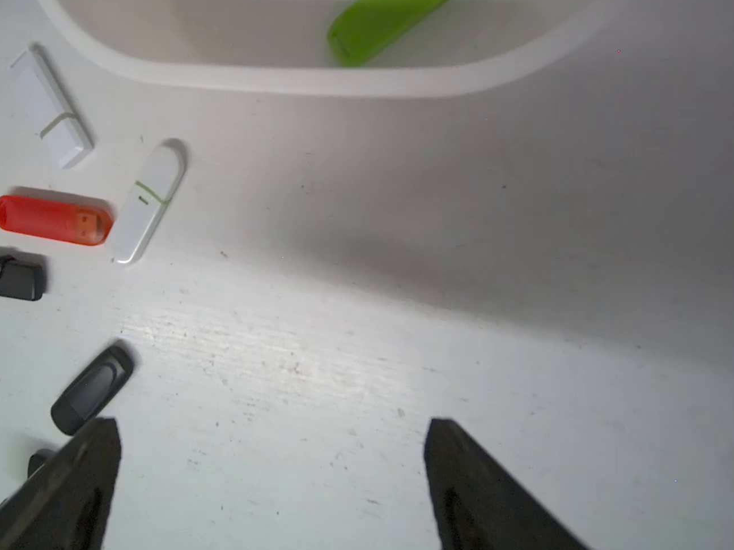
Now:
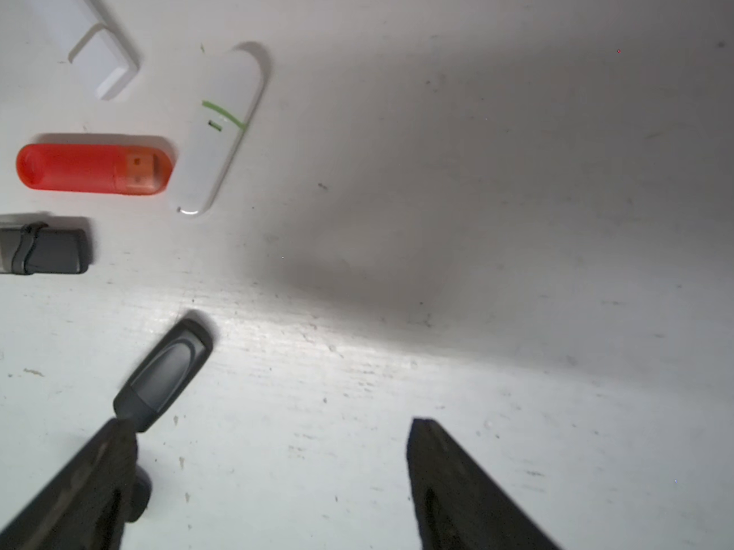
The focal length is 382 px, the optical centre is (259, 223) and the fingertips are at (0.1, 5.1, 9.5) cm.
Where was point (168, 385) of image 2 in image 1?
[94, 399]
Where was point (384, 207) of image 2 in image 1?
[268, 275]
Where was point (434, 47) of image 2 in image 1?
[307, 161]
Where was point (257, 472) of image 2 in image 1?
[162, 479]
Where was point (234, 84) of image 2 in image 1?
[159, 171]
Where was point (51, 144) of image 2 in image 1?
[22, 197]
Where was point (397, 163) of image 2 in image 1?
[278, 244]
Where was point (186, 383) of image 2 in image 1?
[109, 399]
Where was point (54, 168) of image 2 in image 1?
[22, 216]
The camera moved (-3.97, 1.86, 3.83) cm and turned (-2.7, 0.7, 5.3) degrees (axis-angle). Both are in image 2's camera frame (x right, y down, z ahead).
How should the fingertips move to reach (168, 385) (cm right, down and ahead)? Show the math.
Same point in image 1: (94, 399)
Lens distortion: small
Without the rotation = (94, 399) rotated by (2.7, -0.7, -5.3) degrees = (108, 393)
Parallax in x = 108 − 168 = -60 px
Pixels from centre = 108 − 259 = -151 px
Depth = (focal length × move right − pixels from centre × move ahead) ÷ parallax = (382 × (-3.97) − (-151) × 3.83) ÷ (-60) = (-1516.54 − (-578.33)) ÷ (-60) = -938.21 ÷ (-60) = 15.6 cm
Right of the camera ≈ -3.7 cm
Down from the camera ≈ 6.2 cm
Offset = (right, down, depth) − fingertips = (-3.7, 6.2, 15.6) − (0.1, 5.1, 9.5) = (-3.8, 1.1, 6.1) cm
Between the fingers? no
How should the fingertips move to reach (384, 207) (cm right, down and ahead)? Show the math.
Same point in image 1: (268, 275)
Lens distortion: small
Without the rotation = (268, 275) rotated by (2.7, -0.7, -5.3) degrees = (267, 256)
Parallax in x = 267 − 384 = -117 px
Pixels from centre = 267 − 259 = 8 px
Depth = (focal length × move right − pixels from centre × move ahead) ÷ parallax = (382 × (-3.97) − 8 × 3.83) ÷ (-117) = (-1516.54 − 30.64) ÷ (-117) = -1547.18 ÷ (-117) = 13.2 cm
Right of the camera = (x − centre x) × depth ÷ focal length = (384 − 259) × 13.2 ÷ 382 = 4.3 cm
Down from the camera = (y − centre y) × depth ÷ focal length = (207 − 223) × 13.2 ÷ 382 = -0.6 cm
Offset = (right, down, depth) − fingertips = (4.3, -0.6, 13.2) − (0.1, 5.1, 9.5) = (4.2, -5.7, 3.7) cm
Between the fingers? no
